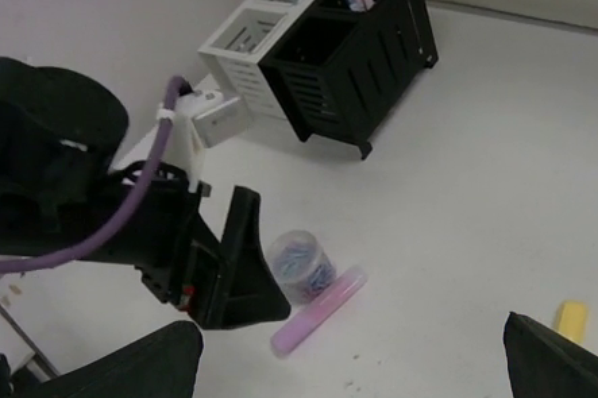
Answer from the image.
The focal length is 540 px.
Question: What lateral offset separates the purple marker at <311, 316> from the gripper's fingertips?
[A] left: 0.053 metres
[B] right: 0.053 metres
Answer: A

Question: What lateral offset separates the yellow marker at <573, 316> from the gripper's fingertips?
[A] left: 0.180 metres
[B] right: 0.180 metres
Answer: B

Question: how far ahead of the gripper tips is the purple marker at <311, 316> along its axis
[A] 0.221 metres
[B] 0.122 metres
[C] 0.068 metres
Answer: A

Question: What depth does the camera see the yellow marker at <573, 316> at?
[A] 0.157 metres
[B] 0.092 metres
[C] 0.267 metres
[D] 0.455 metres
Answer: D

